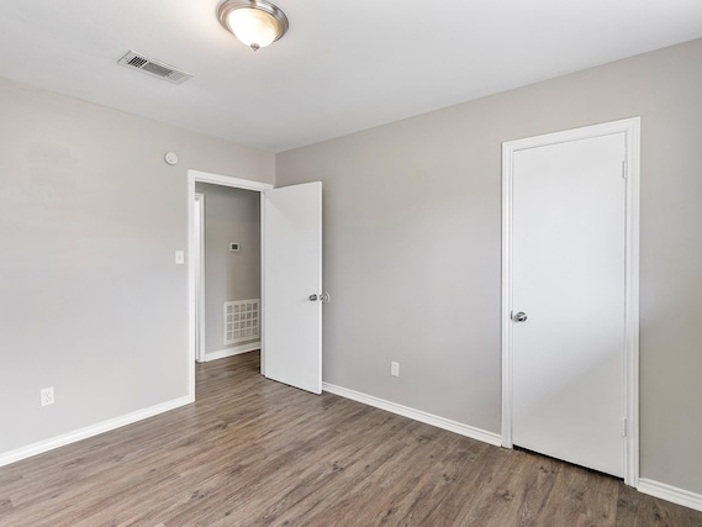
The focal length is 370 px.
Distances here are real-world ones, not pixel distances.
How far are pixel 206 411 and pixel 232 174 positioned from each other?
2217 mm

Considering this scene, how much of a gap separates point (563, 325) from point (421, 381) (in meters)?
1.18

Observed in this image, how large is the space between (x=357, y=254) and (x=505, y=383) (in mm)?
1607

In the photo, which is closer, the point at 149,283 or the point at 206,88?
the point at 206,88

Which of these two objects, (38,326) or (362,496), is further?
(38,326)

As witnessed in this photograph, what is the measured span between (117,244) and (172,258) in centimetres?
44

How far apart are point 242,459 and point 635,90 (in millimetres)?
3271

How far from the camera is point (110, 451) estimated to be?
2.57 meters

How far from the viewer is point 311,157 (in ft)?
12.4

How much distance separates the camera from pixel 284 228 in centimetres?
383

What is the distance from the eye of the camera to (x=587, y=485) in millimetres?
2139

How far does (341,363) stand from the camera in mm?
3583

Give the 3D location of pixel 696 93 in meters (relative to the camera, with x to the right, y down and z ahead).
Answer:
(1.81, -0.89, 1.93)

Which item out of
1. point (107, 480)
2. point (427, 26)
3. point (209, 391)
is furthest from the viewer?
point (209, 391)

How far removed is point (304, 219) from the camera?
365 centimetres

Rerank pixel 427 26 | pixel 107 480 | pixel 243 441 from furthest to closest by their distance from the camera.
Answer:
pixel 243 441
pixel 107 480
pixel 427 26

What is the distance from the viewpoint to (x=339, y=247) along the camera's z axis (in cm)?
356

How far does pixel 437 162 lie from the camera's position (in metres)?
2.88

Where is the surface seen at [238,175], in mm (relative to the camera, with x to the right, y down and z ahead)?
(-1135, -885, 3766)

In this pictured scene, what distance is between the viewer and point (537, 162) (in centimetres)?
242

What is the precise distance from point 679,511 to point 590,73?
2.48 m

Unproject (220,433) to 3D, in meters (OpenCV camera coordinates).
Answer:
(-0.98, 1.28, 2.80)

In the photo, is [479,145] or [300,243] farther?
[300,243]
